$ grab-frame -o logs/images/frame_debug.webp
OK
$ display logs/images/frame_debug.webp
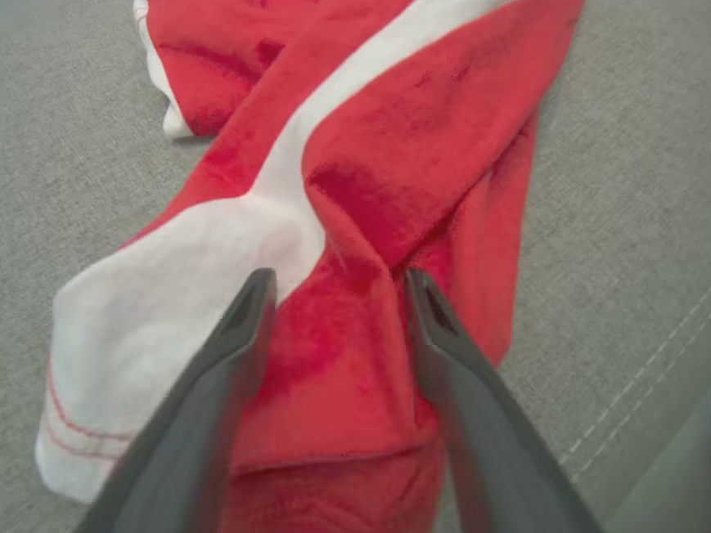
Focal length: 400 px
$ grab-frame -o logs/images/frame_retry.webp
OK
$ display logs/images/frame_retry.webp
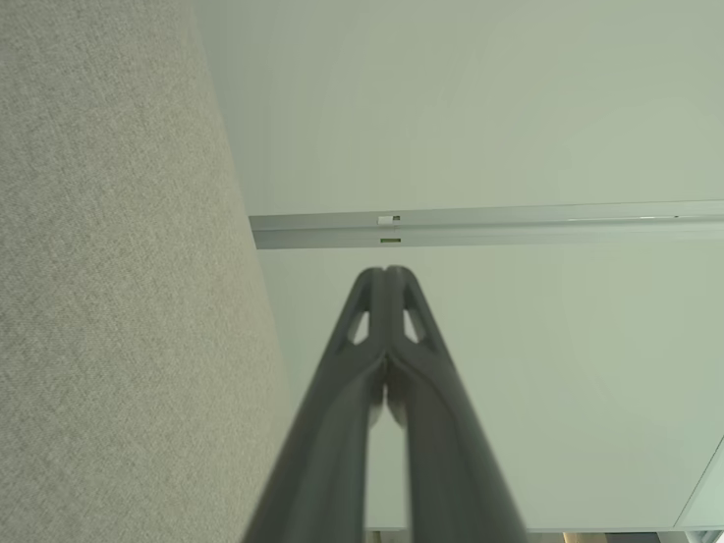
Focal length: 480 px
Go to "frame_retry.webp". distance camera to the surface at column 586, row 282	85 cm
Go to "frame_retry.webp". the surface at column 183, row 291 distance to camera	31 cm
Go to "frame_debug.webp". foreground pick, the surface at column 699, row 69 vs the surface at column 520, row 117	The surface at column 520, row 117
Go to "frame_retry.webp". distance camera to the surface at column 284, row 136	72 cm
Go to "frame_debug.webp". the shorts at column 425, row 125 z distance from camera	12 cm
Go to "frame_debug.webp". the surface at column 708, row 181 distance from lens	15 cm
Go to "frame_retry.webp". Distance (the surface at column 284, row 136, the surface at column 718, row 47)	60 cm
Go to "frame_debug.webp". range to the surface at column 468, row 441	7 cm
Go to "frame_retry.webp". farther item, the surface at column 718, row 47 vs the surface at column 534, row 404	The surface at column 534, row 404
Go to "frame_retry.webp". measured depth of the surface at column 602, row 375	98 cm
